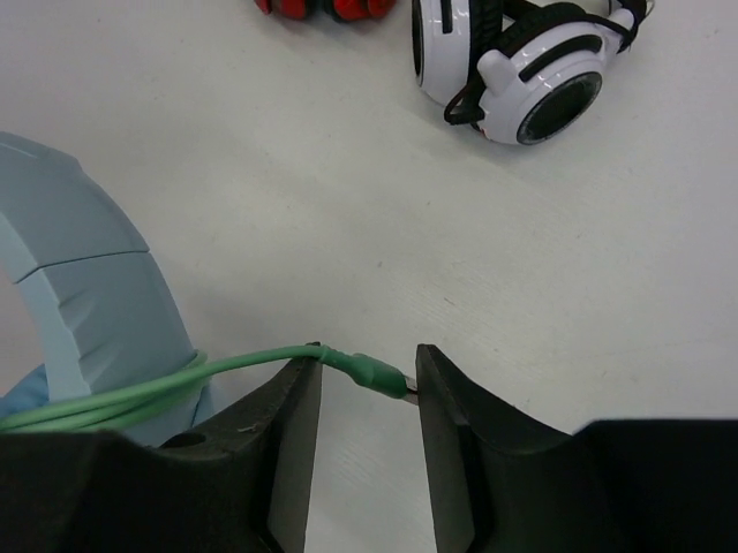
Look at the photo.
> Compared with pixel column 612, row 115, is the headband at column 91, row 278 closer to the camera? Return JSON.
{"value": true}
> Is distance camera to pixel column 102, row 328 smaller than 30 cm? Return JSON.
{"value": true}
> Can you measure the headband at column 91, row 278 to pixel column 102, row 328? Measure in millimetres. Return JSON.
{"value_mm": 14}
